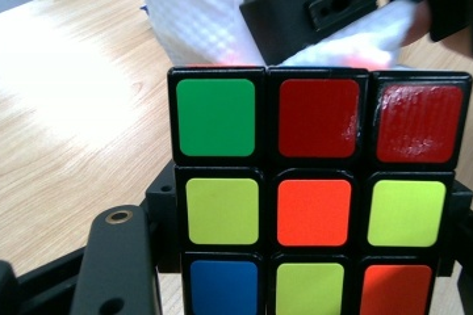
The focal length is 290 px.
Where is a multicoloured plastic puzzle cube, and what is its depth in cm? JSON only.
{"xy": [317, 147], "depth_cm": 6.5}
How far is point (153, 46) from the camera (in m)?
0.29
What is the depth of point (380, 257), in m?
0.07
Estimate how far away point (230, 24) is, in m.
0.09
